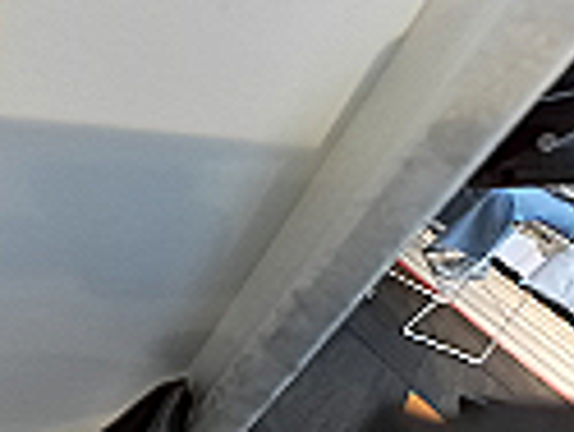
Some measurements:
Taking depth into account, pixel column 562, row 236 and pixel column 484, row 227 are 0.4 m apart.
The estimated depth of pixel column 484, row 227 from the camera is 1.9 m.
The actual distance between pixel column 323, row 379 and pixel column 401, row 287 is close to 1.2 m.
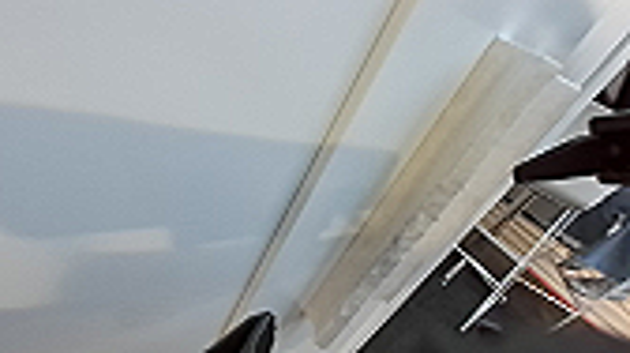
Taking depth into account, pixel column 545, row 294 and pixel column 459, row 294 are 0.9 m apart.
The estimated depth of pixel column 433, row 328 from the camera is 1.7 m.
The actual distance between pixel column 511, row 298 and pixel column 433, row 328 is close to 0.8 m.
